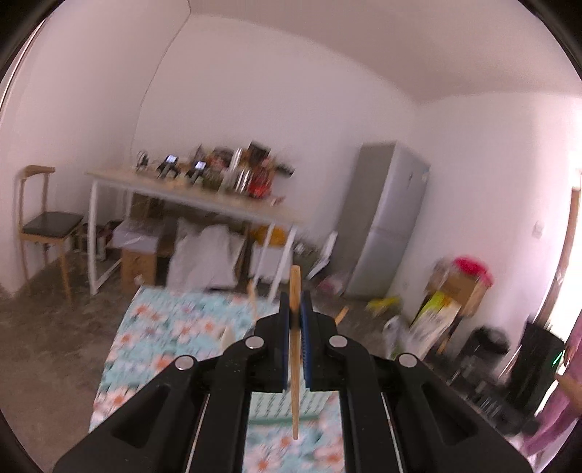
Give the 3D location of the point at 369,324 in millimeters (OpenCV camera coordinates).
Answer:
(679, 682, 1765)

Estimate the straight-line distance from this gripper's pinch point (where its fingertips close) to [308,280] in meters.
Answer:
2.20

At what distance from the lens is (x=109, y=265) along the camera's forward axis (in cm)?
126.9

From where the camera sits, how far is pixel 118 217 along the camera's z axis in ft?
5.97

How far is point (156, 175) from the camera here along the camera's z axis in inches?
48.13

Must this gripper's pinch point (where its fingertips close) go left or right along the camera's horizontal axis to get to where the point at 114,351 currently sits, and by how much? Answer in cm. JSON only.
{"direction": "left", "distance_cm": 35.0}

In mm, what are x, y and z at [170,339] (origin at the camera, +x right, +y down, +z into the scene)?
(-254, 199, 392)

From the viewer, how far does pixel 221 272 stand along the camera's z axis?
63.20 inches

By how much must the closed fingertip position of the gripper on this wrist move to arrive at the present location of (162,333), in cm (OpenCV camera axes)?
(-27.6, 15.5, 26.7)

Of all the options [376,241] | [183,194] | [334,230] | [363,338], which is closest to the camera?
[183,194]

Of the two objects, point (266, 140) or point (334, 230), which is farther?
point (334, 230)

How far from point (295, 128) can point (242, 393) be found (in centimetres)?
242.8

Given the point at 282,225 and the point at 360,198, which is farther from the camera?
the point at 360,198

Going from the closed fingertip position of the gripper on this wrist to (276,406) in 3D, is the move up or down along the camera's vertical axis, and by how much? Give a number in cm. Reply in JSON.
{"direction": "down", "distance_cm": 22.5}

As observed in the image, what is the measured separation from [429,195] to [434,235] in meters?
0.47

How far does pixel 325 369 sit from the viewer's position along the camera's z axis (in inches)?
2.69

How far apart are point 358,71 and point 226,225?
8.036ft

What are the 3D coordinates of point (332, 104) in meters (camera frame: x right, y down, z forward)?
(0.466, -1.589, 2.145)

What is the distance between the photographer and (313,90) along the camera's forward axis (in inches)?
80.53

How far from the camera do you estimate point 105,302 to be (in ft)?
3.11

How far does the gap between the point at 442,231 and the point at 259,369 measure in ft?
7.77

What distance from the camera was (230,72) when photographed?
1758 millimetres

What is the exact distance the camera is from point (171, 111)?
5.707ft

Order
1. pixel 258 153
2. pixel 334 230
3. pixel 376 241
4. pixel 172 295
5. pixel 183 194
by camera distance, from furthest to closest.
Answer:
pixel 334 230, pixel 376 241, pixel 258 153, pixel 183 194, pixel 172 295

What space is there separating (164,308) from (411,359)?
56.0 centimetres

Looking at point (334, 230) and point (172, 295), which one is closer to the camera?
point (172, 295)

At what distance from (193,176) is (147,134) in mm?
1185
